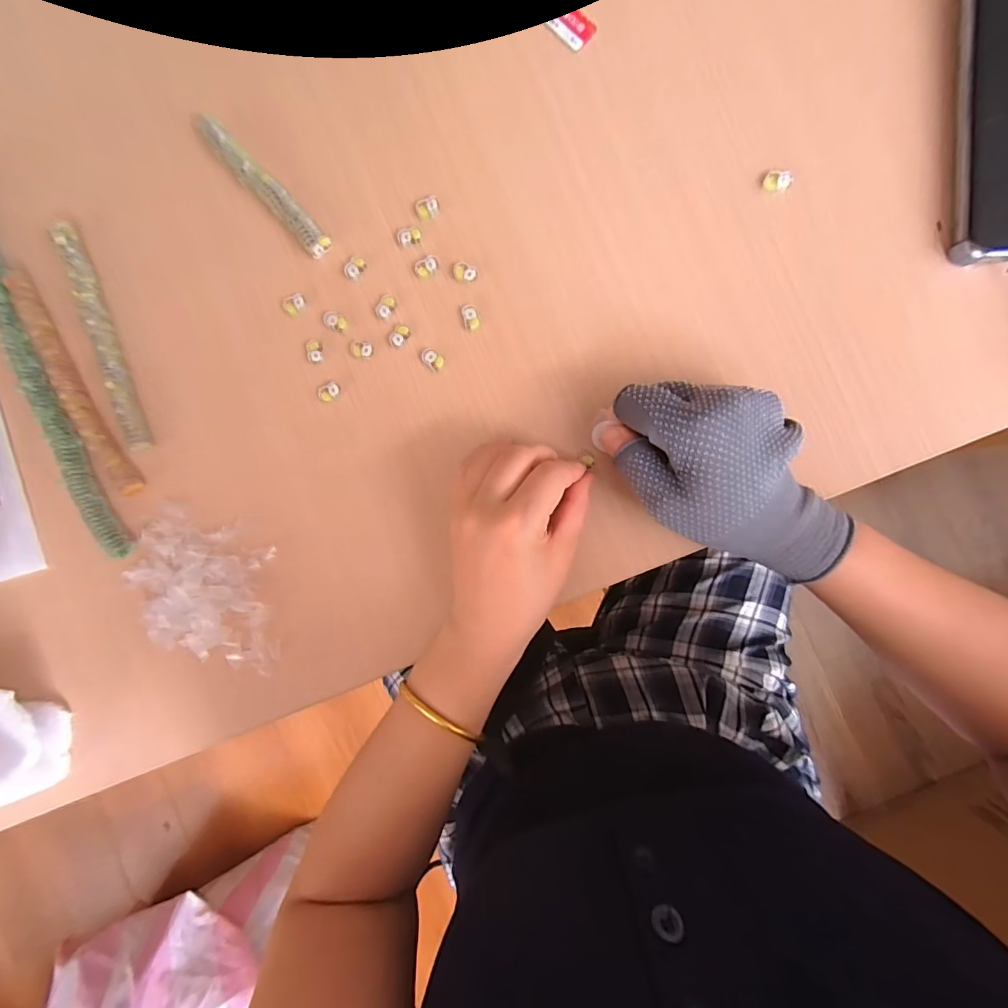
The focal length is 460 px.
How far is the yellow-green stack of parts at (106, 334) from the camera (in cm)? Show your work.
Edges: (61, 221), (144, 448)
Actual size ≈ 16.8 cm
Size in pixels = √((144 − 61)² + (448 − 221)²) = 242 px
Depth = focal length × actual size ÷ size in pixels = 460 × 16.8 ÷ 242 = 31.9 cm
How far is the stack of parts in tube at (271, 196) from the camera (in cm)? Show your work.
Edges: (195, 115), (325, 253)
Actual size ≈ 12.9 cm
Size in pixels = √((325 − 195)² + (253 − 115)²) = 190 px
Depth = focal length × actual size ÷ size in pixels = 460 × 12.9 ÷ 190 = 31.2 cm
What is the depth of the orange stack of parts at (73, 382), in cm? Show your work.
Edges: (5, 268), (134, 495)
Actual size ≈ 18.3 cm
Size in pixels = √((134 − 5)² + (495 − 268)²) = 261 px
Depth = focal length × actual size ÷ size in pixels = 460 × 18.3 ÷ 261 = 32.3 cm
